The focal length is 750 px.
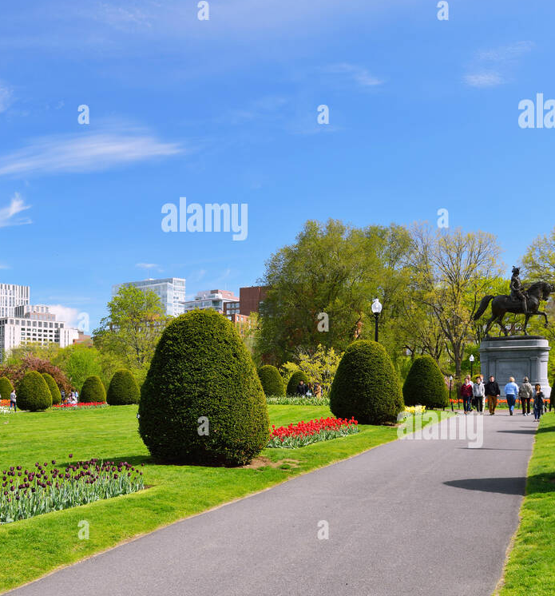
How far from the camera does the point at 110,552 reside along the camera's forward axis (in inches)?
343

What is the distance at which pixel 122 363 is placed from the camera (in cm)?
6620

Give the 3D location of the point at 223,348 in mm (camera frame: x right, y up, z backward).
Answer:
(-1108, -1017, -15168)

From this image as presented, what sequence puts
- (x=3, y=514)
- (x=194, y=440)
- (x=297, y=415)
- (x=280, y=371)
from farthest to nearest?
(x=280, y=371) > (x=297, y=415) > (x=194, y=440) > (x=3, y=514)

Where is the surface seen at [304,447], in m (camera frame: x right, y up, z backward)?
(0.63, -3.66, -18.93)

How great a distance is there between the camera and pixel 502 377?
127 feet

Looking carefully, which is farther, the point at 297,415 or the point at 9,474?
the point at 297,415

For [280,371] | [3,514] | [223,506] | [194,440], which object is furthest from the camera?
[280,371]

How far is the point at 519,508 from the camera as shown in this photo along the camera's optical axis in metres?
11.5

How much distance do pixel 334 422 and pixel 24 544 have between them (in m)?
16.0

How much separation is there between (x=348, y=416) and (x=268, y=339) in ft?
112

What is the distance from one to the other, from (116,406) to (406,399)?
656 inches

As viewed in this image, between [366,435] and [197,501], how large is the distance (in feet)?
37.0

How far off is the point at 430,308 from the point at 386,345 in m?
5.74

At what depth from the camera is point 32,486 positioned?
1143 cm

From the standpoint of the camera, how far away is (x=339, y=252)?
58.4m

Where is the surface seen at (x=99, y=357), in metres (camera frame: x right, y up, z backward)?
(-15.94, -5.34, -66.47)

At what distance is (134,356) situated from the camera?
68815mm

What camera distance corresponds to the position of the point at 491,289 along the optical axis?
59.4 m

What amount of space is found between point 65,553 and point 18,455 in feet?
30.8

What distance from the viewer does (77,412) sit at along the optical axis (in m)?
37.5

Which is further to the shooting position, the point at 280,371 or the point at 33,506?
the point at 280,371

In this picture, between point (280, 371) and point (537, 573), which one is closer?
point (537, 573)
